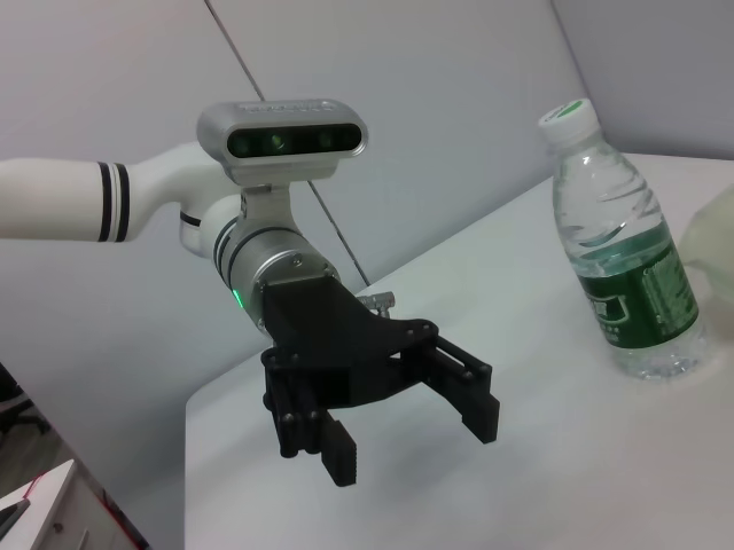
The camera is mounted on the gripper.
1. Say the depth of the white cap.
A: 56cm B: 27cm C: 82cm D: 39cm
D
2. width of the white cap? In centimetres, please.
3cm
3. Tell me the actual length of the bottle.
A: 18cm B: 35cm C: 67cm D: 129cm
A
